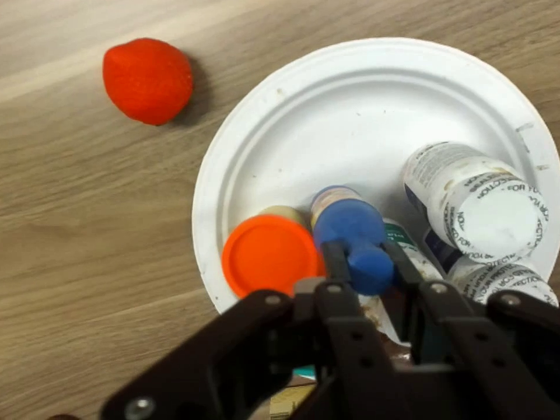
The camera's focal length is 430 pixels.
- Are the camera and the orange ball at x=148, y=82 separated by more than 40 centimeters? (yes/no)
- no
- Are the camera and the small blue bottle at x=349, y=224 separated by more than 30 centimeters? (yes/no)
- no
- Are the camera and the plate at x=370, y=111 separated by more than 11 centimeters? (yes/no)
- yes
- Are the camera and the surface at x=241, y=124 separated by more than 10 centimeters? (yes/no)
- yes
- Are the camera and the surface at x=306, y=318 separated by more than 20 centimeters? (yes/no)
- no
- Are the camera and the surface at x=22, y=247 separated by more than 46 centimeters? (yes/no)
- no
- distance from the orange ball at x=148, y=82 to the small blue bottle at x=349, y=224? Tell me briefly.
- Roughly 12 centimeters in a straight line.
